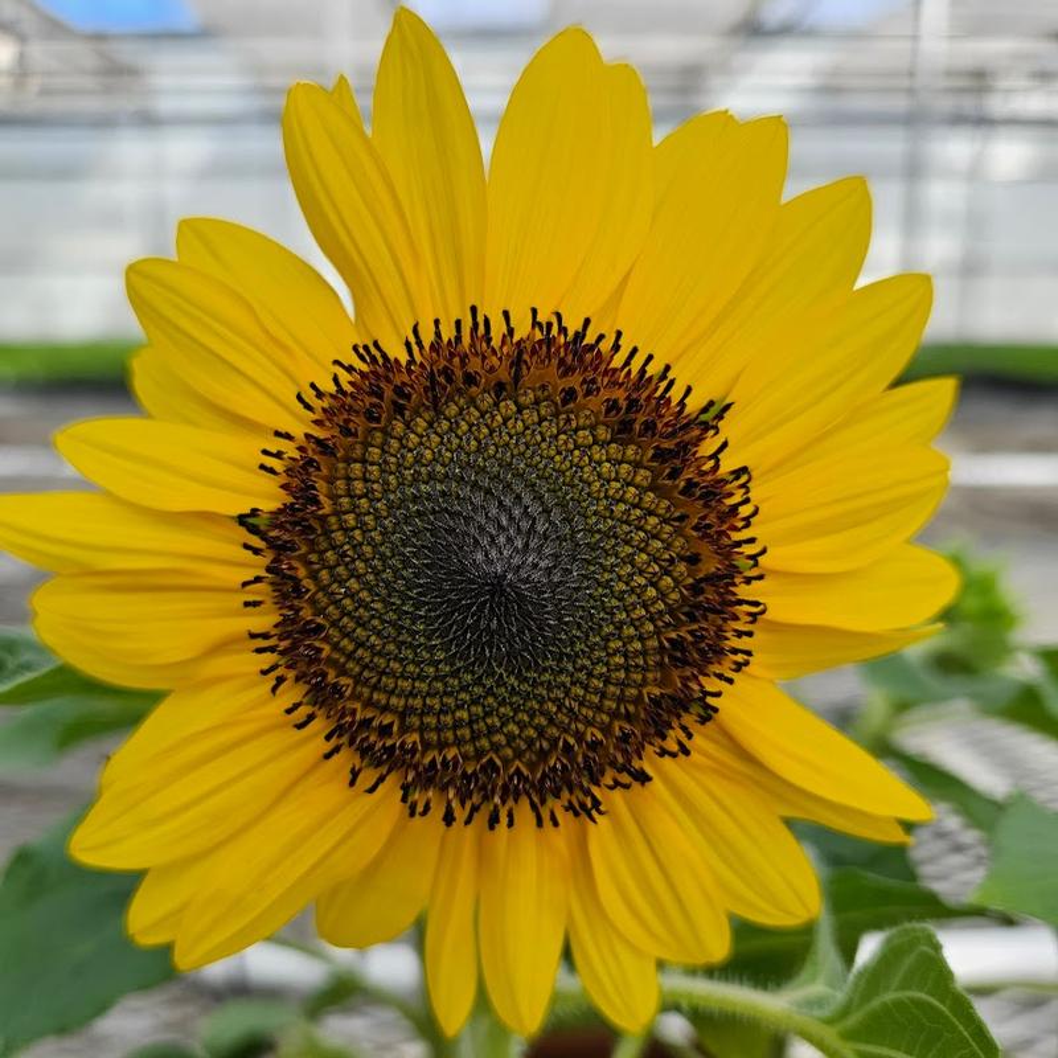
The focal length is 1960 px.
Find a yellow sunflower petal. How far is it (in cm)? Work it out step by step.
Pixel: (433, 162)
Endpoints: (401, 8), (464, 315)
Span in pixels = sqrt((464 - 401)^2 + (315 - 8)^2) = 313 px
Actual span: about 4.4 cm
Distance from the camera = focal length * actual span / span in pixels = 1960 * 4.4 / 313 = 27.6 cm
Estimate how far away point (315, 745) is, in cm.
28.5
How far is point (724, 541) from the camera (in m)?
0.283
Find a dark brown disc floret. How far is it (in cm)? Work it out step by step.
Pixel: (504, 566)
Endpoints: (314, 388), (691, 737)
Span in pixels = sqrt((691 - 314)^2 + (737 - 388)^2) = 514 px
Actual span: about 7.4 cm
Distance from the camera = focal length * actual span / span in pixels = 1960 * 7.4 / 514 = 28.2 cm
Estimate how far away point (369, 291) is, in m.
0.281
